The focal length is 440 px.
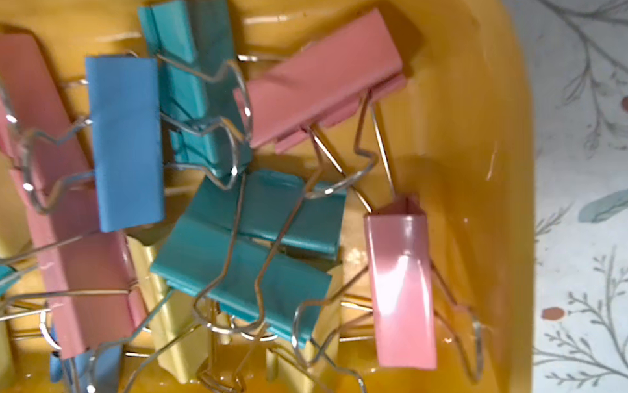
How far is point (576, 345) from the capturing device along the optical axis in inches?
6.67

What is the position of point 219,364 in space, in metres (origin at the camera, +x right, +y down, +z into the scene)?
(-0.038, 0.065, 0.188)

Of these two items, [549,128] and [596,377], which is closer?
[549,128]

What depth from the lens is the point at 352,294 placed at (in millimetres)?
172

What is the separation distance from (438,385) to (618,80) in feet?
0.380

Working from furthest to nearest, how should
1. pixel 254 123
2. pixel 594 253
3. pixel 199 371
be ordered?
1. pixel 199 371
2. pixel 594 253
3. pixel 254 123

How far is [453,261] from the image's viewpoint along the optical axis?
0.497 ft

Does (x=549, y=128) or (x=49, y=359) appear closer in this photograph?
(x=549, y=128)

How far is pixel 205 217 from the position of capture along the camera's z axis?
0.143 m

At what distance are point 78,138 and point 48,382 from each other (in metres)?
0.103

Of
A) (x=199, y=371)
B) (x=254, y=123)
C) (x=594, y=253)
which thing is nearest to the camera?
(x=254, y=123)

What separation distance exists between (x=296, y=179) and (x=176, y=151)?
41 millimetres

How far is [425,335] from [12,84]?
0.505 ft

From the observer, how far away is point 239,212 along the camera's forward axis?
0.144 meters

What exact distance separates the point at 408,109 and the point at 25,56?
13.1 cm

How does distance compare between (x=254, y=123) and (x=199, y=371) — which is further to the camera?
(x=199, y=371)

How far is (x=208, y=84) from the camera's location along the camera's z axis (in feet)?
0.458

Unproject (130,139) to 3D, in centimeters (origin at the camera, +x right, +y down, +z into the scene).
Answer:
(-5.8, -1.7, 14.5)

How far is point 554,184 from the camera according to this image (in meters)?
0.152

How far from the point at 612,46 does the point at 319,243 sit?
115 mm

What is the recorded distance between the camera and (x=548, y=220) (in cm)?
15.6

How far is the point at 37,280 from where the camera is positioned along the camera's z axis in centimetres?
18.9

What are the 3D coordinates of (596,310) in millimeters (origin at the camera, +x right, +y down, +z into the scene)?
(112, 42, 164)
